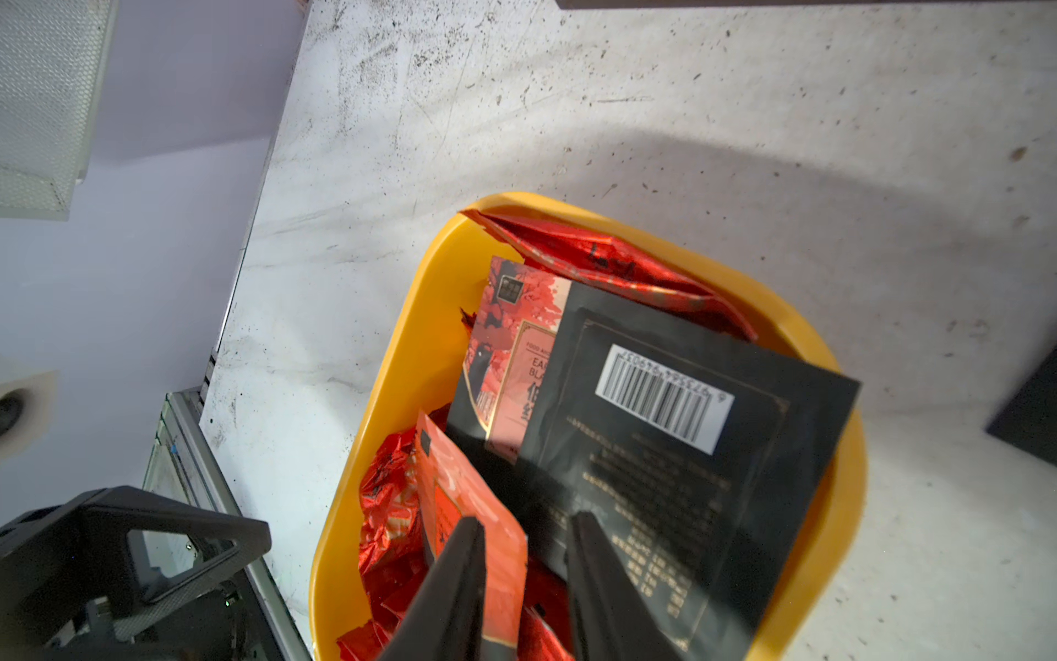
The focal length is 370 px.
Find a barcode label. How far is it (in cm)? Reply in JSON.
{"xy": [666, 397], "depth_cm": 10.6}
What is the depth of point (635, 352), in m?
0.11
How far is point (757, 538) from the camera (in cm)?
9.4
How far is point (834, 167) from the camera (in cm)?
14.2
